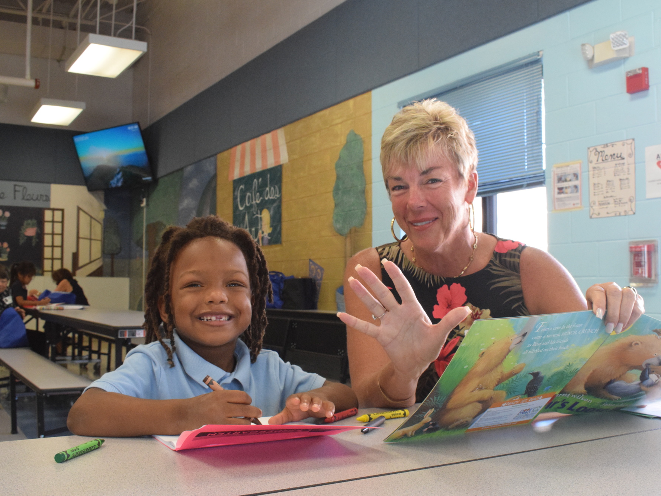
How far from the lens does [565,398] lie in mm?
1005

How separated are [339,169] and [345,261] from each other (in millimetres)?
783

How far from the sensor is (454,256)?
1537 mm

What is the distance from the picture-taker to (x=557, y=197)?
3167 millimetres

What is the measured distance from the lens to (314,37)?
210 inches

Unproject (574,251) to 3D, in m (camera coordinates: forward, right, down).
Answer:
(3.06, 1.27, 0.02)

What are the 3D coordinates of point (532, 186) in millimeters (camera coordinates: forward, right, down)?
(3434, 1181, -358)

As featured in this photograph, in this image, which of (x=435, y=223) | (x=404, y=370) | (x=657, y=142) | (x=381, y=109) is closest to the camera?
(x=404, y=370)

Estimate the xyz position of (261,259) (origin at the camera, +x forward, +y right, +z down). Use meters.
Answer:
(1.47, -0.17, 0.03)

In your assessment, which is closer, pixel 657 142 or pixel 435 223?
pixel 435 223

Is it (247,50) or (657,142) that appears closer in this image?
(657,142)

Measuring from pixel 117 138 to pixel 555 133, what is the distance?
7.17 meters

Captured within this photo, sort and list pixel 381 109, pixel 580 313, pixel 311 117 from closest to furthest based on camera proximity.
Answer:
pixel 580 313, pixel 381 109, pixel 311 117

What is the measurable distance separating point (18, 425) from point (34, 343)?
85.5 inches

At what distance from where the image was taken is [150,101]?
9.13m

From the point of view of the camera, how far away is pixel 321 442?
894 millimetres

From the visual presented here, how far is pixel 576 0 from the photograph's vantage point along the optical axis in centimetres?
310

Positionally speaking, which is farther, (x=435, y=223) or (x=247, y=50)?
(x=247, y=50)

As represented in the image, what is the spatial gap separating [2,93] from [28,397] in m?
5.10

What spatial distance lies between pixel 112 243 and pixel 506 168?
772 centimetres

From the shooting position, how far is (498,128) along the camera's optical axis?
3.58 m

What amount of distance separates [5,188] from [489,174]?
26.0 feet

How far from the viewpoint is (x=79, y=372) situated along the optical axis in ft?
19.3
